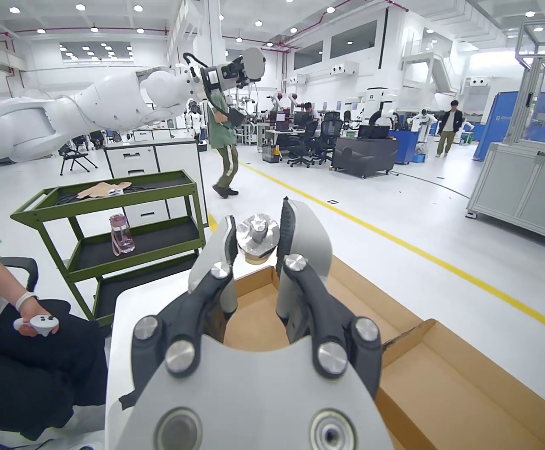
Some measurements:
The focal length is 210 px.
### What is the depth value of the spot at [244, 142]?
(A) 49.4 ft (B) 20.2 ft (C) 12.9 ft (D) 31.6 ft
B

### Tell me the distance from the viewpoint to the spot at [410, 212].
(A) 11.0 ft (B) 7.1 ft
B

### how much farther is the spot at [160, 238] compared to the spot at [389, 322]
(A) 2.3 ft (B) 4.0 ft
A

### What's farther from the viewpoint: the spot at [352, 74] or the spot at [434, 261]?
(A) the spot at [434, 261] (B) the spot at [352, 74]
B

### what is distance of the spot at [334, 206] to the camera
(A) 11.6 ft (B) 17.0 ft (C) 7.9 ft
C

